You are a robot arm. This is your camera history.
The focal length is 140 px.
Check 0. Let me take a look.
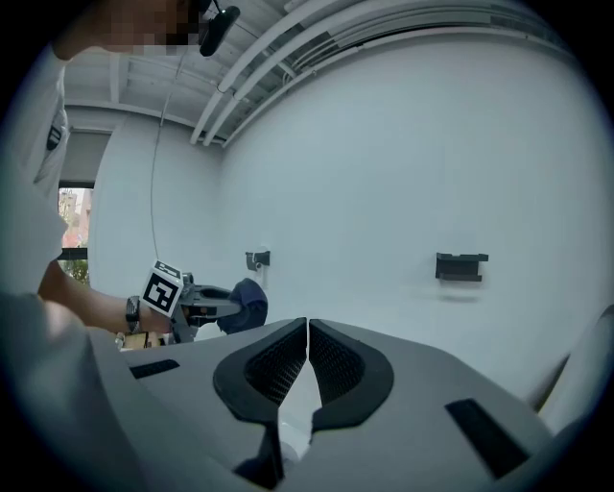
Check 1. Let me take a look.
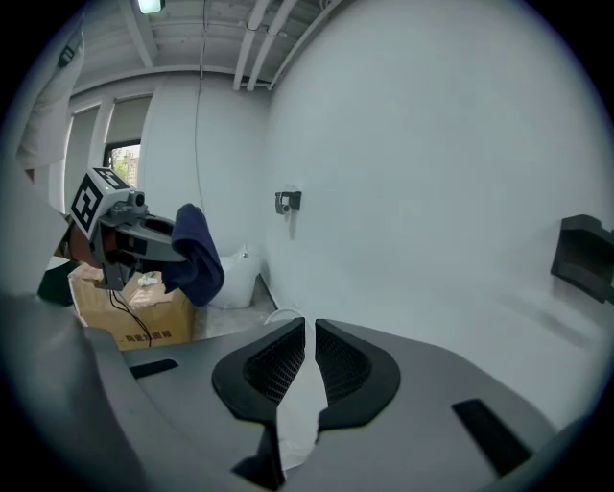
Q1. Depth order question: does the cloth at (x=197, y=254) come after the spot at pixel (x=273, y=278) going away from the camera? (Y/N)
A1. N

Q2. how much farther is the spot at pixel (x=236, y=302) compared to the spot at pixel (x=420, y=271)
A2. 95.7 centimeters

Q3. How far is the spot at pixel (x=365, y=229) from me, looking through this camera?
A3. 43.1 centimeters

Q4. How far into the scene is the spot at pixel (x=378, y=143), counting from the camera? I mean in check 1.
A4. 35.1 centimeters

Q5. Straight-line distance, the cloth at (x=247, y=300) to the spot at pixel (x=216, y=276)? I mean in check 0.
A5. 167.7 centimeters

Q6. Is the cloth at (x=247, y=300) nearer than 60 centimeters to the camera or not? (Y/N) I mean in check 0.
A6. Y

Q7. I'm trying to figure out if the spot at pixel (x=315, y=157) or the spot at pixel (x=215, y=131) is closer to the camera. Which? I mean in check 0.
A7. The spot at pixel (x=315, y=157)

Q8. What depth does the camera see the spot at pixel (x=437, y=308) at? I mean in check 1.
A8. 24.7 centimeters

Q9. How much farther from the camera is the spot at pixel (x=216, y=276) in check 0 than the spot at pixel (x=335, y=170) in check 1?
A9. 104.3 centimeters

